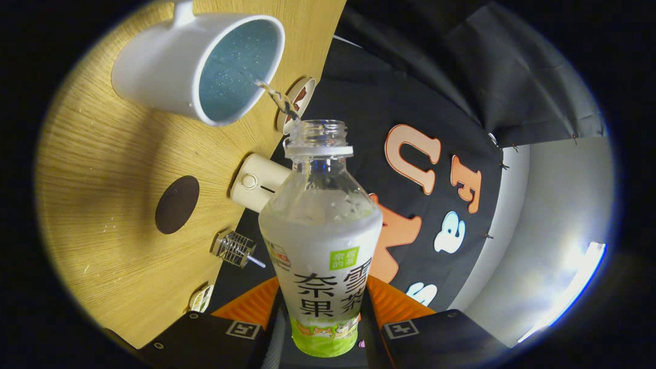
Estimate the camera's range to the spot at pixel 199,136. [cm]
21.6 centimeters
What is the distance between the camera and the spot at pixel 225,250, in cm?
41.7 centimeters
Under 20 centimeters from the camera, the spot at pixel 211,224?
no
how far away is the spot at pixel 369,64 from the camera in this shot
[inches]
31.6 inches
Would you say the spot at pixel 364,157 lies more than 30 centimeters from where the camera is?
yes
